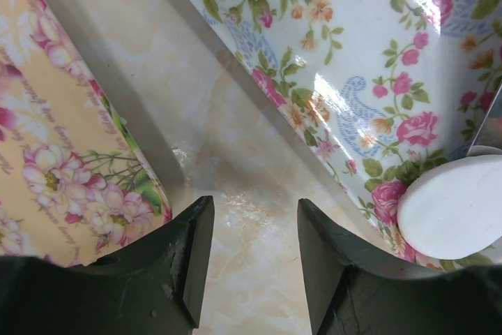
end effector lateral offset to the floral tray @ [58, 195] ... left by 10 centimeters
